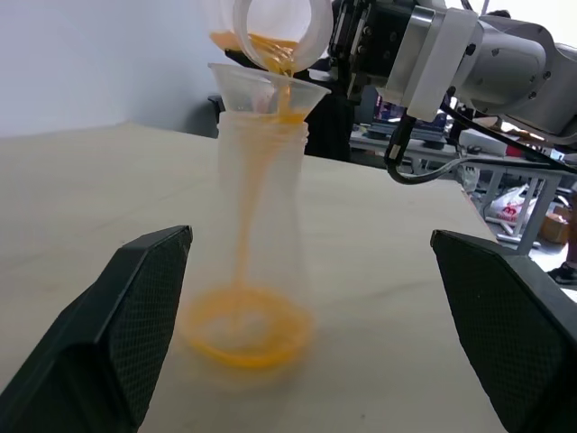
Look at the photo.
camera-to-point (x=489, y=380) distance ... 7.2 cm
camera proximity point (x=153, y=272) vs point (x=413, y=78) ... Point (x=153, y=272)
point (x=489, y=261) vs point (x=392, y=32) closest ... Point (x=489, y=261)
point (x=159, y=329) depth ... 7.5 cm
